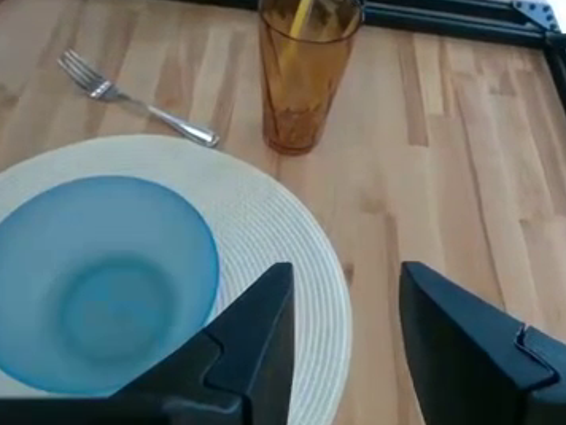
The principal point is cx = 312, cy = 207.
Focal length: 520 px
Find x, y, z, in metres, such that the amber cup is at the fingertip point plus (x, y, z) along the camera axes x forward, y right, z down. (0.305, -0.013, -0.141)
